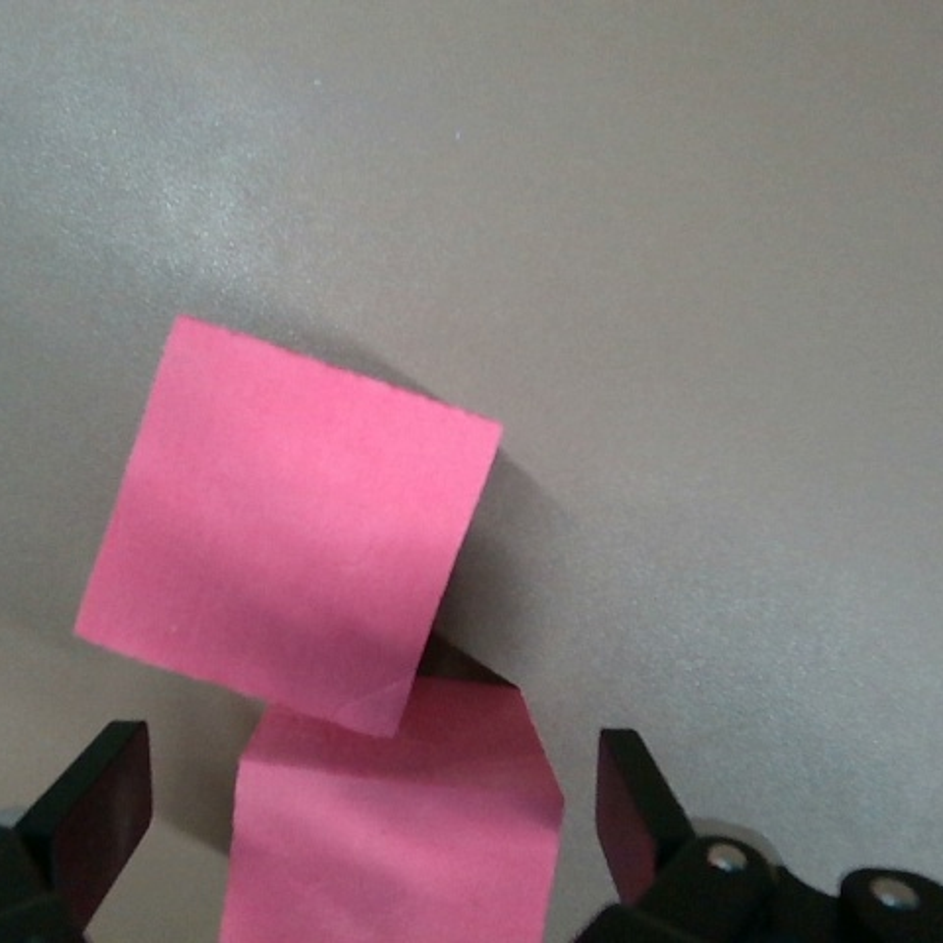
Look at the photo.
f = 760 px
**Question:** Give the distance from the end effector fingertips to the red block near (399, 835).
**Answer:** 3.0 centimeters

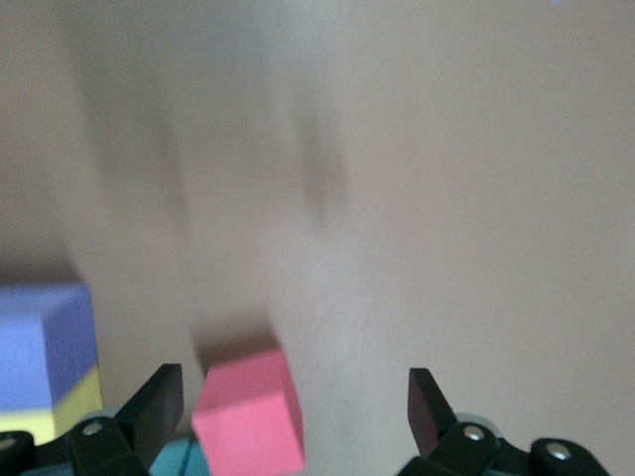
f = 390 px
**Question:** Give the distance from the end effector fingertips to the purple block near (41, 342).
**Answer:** 16.3 centimeters

